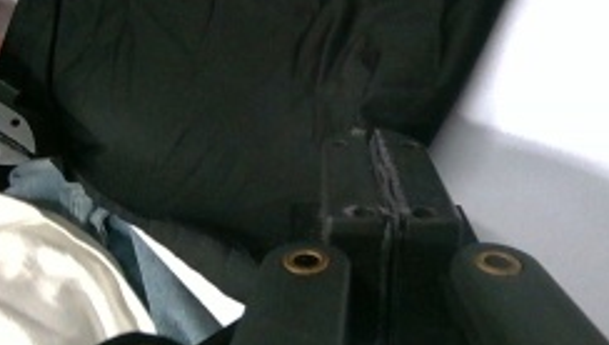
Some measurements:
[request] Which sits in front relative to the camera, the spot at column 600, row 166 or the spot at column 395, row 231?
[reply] The spot at column 395, row 231.
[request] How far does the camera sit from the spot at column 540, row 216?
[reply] 12.1 cm.
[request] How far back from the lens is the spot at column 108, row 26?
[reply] 21.0 cm.
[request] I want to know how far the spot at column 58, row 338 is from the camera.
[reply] 27.4 cm.
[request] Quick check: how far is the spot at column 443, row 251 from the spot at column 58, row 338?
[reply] 25.1 cm.
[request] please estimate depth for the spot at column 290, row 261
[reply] 7.3 cm.
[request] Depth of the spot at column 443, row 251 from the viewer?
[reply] 7.7 cm.
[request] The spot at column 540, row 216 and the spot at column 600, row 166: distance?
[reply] 1.7 cm.
